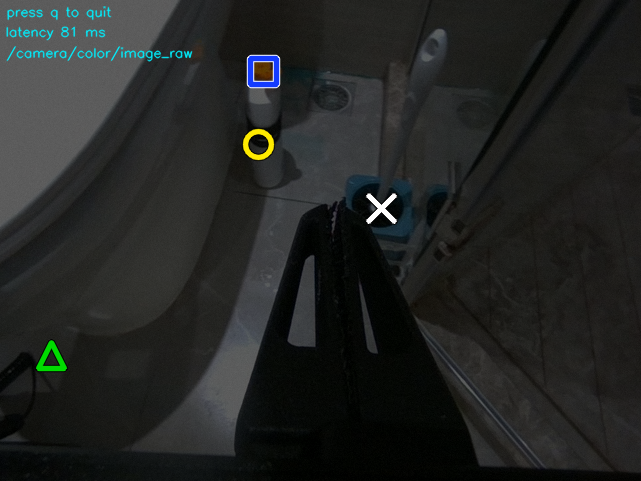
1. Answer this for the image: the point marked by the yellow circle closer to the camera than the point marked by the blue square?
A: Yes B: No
B
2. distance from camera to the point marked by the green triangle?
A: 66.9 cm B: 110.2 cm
A
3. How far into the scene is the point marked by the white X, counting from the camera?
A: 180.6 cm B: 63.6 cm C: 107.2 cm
B
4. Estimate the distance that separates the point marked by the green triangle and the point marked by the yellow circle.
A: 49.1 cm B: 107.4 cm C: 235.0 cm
A
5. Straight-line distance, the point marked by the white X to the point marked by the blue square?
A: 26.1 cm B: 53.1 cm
A
